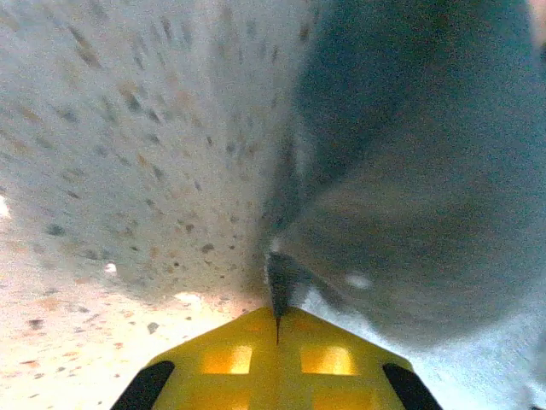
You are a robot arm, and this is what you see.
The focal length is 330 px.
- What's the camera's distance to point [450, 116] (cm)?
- 10.0 centimetres
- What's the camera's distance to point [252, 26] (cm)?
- 6.9 centimetres
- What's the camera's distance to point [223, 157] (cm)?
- 7.9 centimetres
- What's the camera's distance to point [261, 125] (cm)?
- 7.9 centimetres
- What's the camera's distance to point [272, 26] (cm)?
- 7.0 centimetres
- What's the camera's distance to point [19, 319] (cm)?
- 7.7 centimetres
